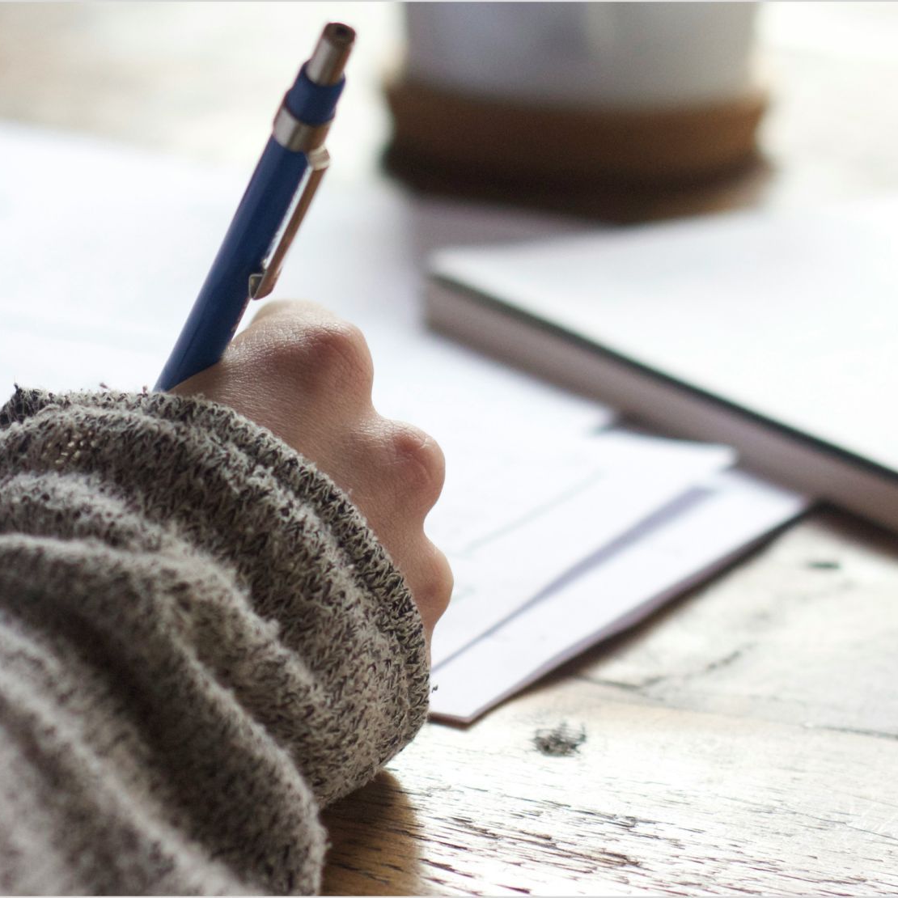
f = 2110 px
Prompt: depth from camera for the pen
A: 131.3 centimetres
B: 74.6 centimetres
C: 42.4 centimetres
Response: C

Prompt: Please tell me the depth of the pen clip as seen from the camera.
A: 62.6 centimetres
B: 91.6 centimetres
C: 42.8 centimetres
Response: C

